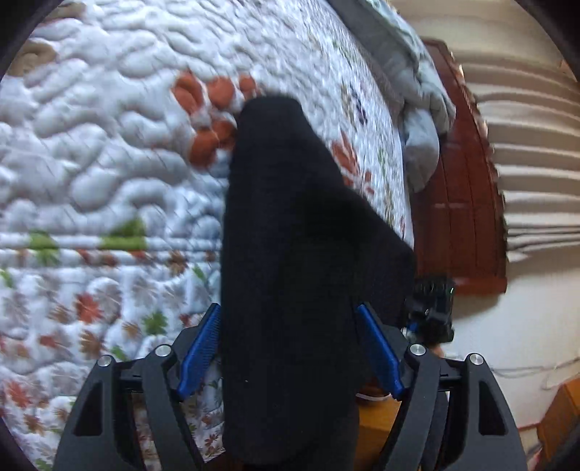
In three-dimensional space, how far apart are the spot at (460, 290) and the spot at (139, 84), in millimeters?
Estimated: 1248 millimeters.
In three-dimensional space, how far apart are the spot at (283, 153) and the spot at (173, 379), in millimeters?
Estimated: 119 millimeters.
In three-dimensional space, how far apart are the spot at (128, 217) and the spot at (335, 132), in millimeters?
Estimated: 229 millimeters.
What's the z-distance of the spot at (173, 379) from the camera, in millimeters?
Somewhere near 61 millimeters.
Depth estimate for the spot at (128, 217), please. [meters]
0.075 meters, roughly.
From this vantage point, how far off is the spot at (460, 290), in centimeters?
85.4 centimeters.
